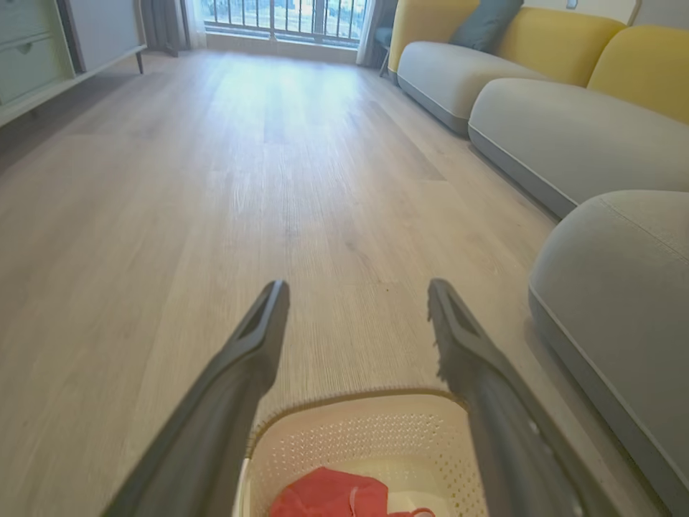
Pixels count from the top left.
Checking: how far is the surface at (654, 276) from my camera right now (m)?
About 0.469 meters from the camera.

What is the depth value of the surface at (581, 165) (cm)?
It's roughly 107.0 centimeters from the lens.

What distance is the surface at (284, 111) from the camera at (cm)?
The camera is 195.8 centimeters from the surface at (284, 111).

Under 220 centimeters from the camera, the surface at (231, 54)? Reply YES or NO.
NO.

